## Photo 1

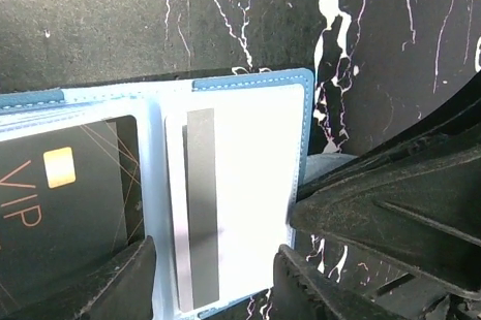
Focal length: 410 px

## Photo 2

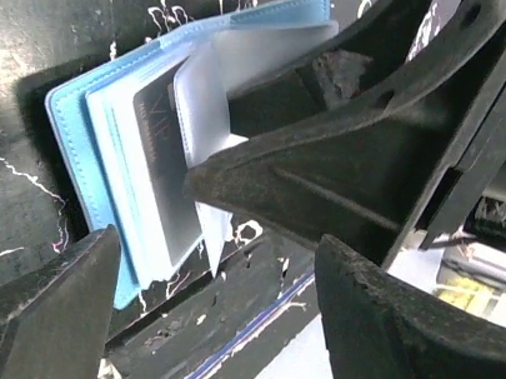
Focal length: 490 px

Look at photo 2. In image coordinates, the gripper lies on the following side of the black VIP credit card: right.
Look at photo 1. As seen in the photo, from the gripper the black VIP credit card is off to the left.
